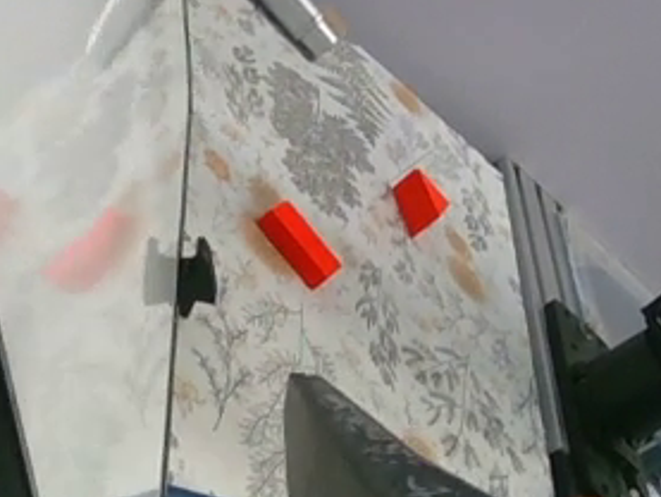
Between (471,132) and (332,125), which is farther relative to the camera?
(471,132)

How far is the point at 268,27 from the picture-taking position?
78.5 centimetres

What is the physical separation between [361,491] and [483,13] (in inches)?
34.00

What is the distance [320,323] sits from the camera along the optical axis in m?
0.569

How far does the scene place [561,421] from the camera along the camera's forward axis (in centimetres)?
71.2

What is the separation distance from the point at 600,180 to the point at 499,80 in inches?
5.77

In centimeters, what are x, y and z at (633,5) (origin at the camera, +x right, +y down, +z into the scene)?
(24.7, -20.2, 92.2)

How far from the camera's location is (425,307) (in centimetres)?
68.0

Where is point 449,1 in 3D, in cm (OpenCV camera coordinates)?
(9.7, -21.1, 91.7)

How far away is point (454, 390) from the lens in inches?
25.09

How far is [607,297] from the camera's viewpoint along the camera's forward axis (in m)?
0.963

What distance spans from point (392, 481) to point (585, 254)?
924 mm

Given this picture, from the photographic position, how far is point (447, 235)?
0.782 metres

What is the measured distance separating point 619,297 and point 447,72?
25.6cm

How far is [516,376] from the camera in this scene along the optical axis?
0.718 m

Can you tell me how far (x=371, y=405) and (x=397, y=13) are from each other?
467 millimetres

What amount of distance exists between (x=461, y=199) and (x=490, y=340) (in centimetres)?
16.6

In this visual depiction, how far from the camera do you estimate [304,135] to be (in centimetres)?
70.5

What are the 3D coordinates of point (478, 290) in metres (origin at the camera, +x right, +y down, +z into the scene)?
(0.101, 0.030, 0.762)
